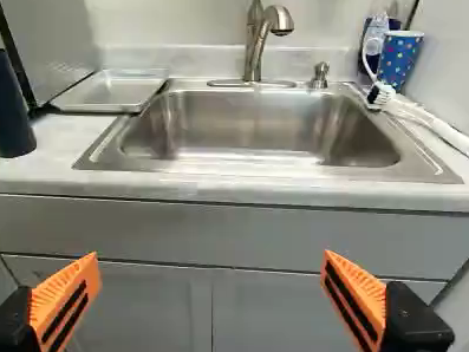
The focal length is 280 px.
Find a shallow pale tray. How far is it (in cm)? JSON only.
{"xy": [109, 89], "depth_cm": 76.9}
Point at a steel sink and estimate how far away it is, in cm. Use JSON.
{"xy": [256, 136], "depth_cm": 78.7}
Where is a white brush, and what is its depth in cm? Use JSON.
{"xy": [434, 122], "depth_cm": 52.1}
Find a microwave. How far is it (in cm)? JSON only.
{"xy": [43, 8], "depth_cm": 56.2}
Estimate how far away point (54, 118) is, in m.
0.598
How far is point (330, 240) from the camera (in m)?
0.447
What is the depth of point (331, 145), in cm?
73.6
